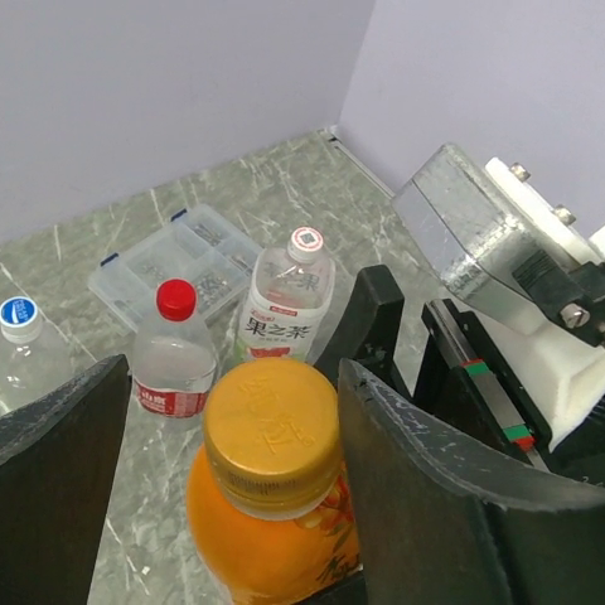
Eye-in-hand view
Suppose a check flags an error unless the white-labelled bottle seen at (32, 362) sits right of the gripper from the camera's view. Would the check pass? No.
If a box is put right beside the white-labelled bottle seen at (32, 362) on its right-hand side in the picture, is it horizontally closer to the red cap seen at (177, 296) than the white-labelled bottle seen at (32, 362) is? Yes.
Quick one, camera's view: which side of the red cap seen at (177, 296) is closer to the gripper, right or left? Right.
